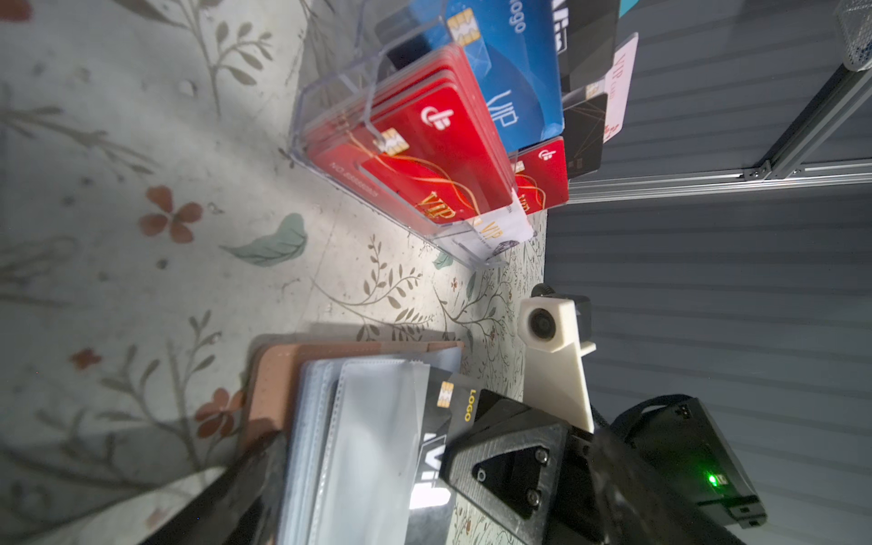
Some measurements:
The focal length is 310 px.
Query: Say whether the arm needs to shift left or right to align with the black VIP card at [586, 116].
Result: Right.
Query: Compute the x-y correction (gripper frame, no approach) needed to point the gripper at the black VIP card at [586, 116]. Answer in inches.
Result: 3.6 inches to the right and 3.3 inches up.
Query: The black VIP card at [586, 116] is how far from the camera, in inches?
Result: 7.2 inches.
